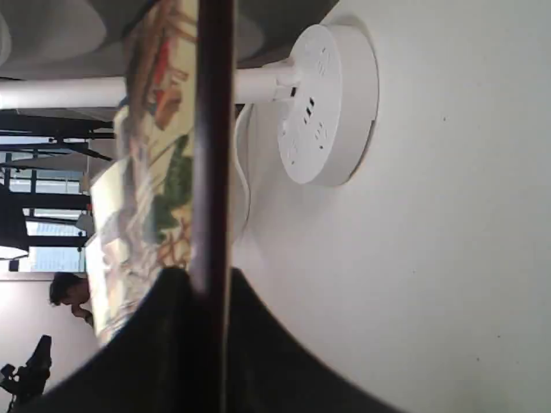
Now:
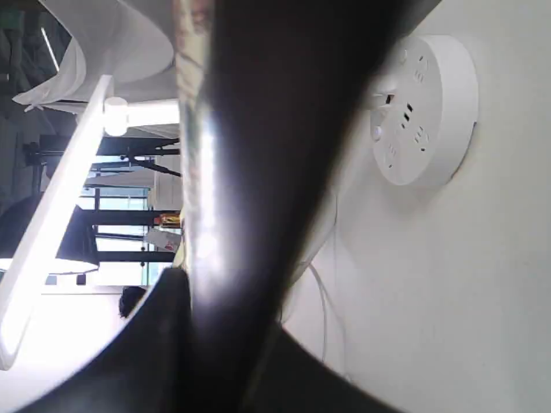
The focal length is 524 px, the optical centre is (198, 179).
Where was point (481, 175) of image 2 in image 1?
[376, 176]
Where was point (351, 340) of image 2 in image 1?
hidden
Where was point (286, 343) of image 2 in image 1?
on the gripper
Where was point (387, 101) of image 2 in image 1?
[292, 93]
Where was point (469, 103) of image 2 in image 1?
[367, 100]
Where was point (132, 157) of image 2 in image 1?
[61, 140]
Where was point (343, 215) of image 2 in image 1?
[255, 210]
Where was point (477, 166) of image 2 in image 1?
[372, 167]
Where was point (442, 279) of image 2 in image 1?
[337, 282]
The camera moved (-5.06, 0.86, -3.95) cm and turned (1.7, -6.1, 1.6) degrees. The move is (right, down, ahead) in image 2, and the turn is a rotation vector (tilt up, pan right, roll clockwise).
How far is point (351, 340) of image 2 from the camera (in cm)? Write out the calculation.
Same point in image 1: hidden, so can't triangulate
Depth ≈ 71.3 cm
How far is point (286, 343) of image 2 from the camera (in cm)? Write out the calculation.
Same point in image 1: it moves with the camera, so can't triangulate
Depth ≈ 8.2 cm
